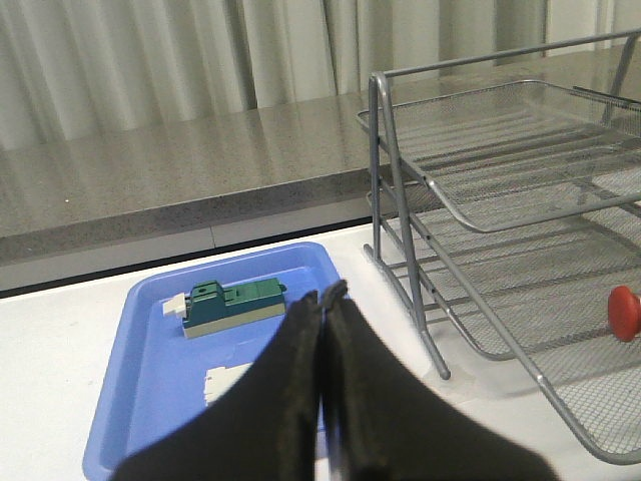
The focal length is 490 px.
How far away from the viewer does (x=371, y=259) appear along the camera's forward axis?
684mm

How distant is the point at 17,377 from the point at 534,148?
0.632 m

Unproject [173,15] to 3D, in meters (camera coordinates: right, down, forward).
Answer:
(-0.343, -0.471, 1.151)

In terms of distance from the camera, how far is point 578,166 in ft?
1.633

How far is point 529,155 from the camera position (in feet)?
1.755

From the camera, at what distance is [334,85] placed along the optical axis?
51.13 inches

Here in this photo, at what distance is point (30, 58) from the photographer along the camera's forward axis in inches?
45.43

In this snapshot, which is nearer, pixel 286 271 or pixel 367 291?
pixel 367 291

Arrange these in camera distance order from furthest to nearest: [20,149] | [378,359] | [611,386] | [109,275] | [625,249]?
[20,149], [109,275], [625,249], [611,386], [378,359]

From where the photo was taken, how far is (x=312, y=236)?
77.8 cm

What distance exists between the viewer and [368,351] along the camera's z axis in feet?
0.296

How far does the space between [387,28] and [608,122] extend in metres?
0.836

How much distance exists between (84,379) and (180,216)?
264mm

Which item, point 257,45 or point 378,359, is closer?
point 378,359

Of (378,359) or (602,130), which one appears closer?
(378,359)

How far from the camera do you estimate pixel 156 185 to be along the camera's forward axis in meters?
0.808

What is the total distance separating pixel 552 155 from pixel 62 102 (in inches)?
43.44

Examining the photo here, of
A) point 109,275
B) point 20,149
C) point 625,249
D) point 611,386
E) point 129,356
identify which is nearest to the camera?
point 611,386

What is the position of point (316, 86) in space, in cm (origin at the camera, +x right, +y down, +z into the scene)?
(-1.1, -34.2, 127.7)

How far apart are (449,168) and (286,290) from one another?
258 mm

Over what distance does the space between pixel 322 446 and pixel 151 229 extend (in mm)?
532

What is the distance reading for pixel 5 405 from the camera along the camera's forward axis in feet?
1.701

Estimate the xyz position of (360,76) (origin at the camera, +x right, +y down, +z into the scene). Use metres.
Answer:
(0.102, -0.373, 1.295)
